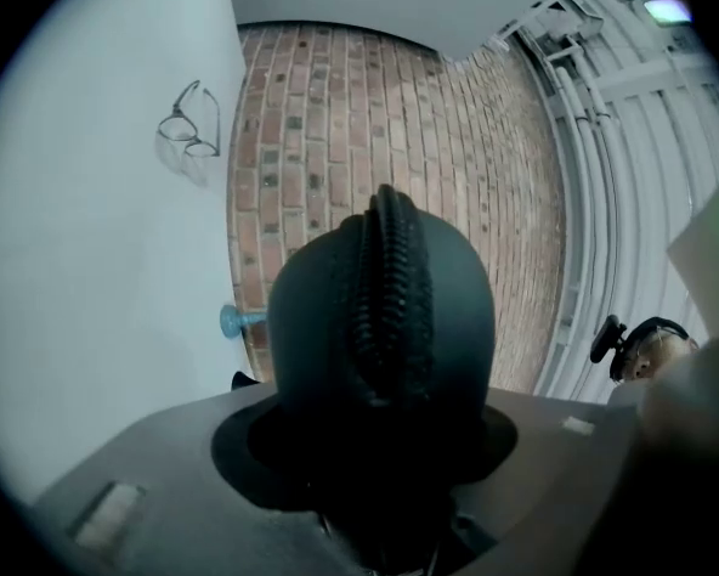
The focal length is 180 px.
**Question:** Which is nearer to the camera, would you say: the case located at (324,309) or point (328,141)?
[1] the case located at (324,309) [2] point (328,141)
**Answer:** 1

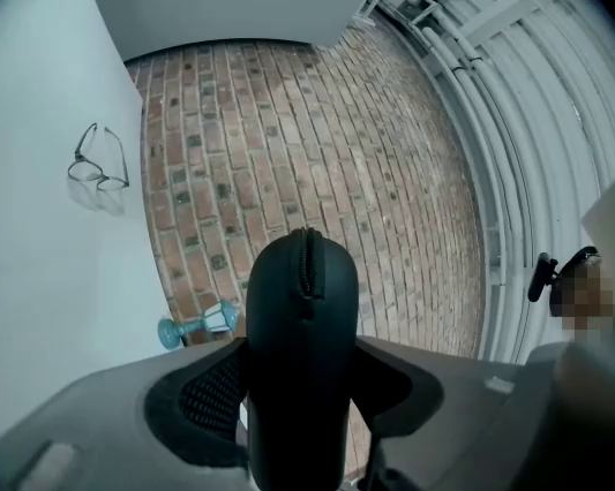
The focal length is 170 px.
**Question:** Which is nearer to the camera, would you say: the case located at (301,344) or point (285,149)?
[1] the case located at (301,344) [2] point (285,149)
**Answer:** 1

